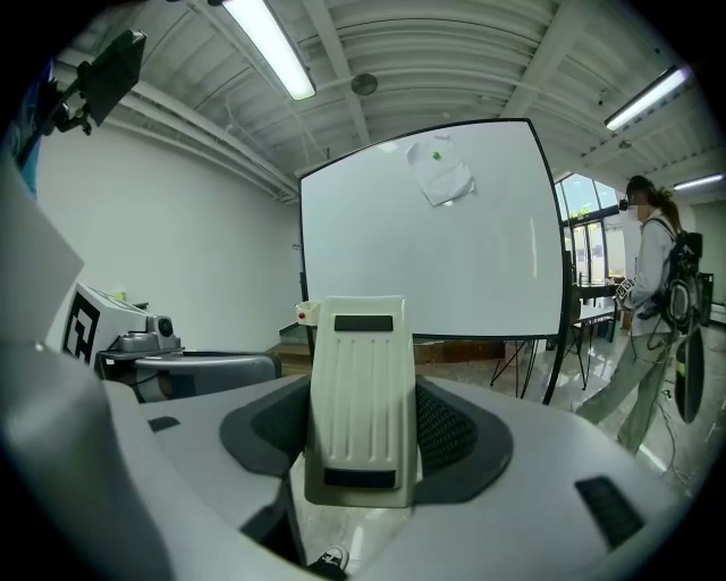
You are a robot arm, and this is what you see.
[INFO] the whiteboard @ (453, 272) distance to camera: 0.660 m.
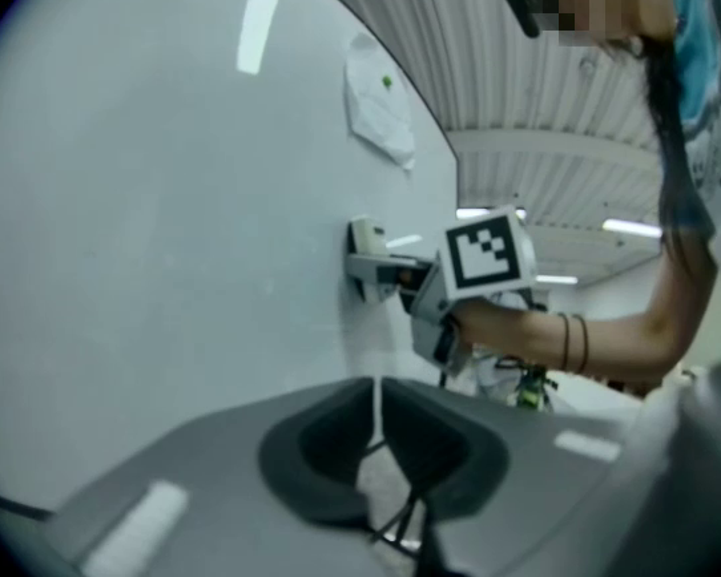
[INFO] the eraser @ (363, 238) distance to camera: 0.252 m.
